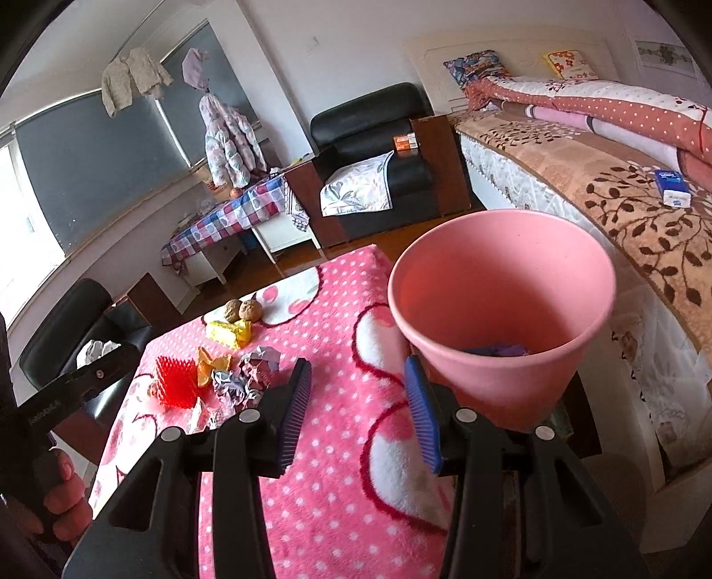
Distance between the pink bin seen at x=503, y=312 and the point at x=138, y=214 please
2.38 meters
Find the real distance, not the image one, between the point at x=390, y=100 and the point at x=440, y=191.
0.79 meters
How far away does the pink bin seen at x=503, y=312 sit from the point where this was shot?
0.35 meters
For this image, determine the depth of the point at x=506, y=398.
0.19 meters
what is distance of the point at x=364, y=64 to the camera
1.45 meters
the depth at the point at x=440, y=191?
1.32 meters
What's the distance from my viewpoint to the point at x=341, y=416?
0.21 meters
